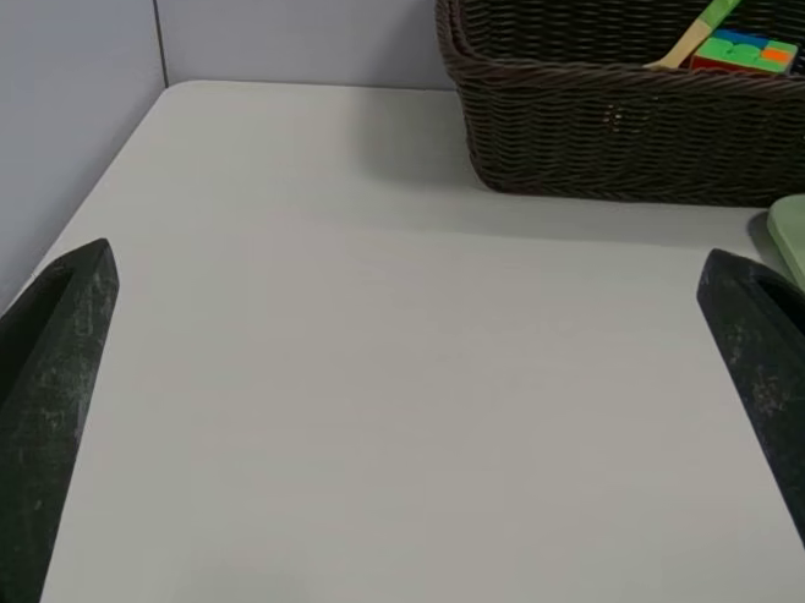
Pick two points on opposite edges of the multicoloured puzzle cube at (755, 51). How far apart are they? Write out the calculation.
True size: about 6.2 cm
Opposite edges: (697, 48), (795, 54)
Apparent size = sqrt((795 - 697)^2 + (54 - 48)^2) = 98 px
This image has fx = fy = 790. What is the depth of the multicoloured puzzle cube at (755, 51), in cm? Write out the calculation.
Depth = focal length * true size / apparent size = 790 * 6.2 / 98 = 50.0 cm
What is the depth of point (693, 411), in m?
0.359
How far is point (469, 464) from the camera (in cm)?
33.7
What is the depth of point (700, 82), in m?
0.415
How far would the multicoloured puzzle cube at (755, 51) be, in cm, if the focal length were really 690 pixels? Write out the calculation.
Depth = focal length * true size / apparent size = 690 * 6.2 / 98 = 43.7 cm
